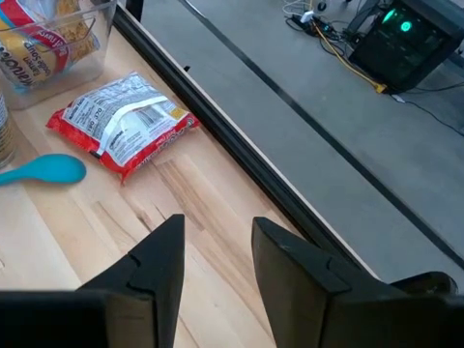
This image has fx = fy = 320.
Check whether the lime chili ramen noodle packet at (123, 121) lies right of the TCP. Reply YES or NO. NO
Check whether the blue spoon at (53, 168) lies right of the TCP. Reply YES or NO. NO
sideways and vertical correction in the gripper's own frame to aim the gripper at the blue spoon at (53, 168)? Left 15.0 centimeters and down 5.0 centimeters
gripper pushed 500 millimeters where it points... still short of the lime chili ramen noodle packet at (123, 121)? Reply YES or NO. NO
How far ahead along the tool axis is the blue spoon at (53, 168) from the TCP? Around 20.5 centimeters
